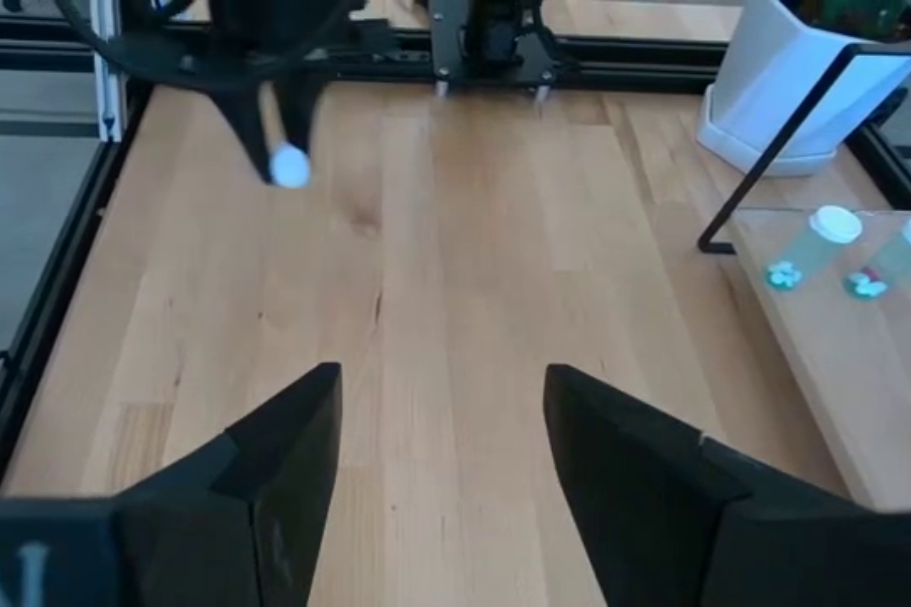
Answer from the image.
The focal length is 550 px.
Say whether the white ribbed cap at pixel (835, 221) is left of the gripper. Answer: No
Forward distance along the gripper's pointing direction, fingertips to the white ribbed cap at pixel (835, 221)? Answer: About 24.1 cm
